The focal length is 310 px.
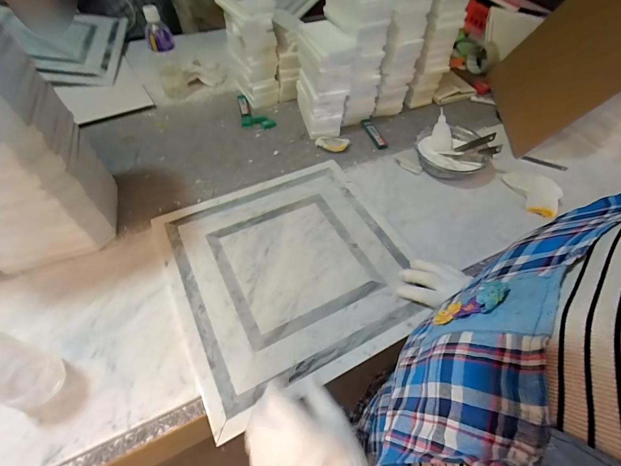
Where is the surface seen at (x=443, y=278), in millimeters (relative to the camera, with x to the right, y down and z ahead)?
(213, 73, 492)

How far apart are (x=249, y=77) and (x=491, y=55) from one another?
2.491 feet

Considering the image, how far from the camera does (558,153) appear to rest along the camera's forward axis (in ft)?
2.391

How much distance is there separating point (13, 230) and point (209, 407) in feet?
1.318

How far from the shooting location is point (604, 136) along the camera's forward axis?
69.8cm

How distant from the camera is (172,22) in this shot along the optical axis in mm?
1361

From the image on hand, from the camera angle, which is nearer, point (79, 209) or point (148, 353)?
point (148, 353)

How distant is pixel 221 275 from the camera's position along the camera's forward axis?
1.696ft

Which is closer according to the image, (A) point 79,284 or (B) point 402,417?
(B) point 402,417

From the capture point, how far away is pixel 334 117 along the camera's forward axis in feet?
2.523

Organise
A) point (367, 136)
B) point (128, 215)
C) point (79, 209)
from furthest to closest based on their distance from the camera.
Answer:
1. point (367, 136)
2. point (128, 215)
3. point (79, 209)

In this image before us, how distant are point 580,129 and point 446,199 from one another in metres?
0.371

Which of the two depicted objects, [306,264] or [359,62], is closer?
[306,264]

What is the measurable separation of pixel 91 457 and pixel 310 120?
738 mm

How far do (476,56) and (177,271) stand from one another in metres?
1.156

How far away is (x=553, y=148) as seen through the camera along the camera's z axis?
0.730 metres

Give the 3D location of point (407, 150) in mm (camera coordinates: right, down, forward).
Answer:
(241, -205, 766)

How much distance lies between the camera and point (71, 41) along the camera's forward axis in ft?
3.284

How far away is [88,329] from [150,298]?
0.308 feet

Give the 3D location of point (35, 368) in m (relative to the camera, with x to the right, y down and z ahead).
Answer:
(-0.361, 0.178, 0.404)

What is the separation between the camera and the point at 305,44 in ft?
2.450

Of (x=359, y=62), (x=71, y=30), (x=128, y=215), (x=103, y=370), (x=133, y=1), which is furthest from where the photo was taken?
(x=133, y=1)

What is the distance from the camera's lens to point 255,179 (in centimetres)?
69.4
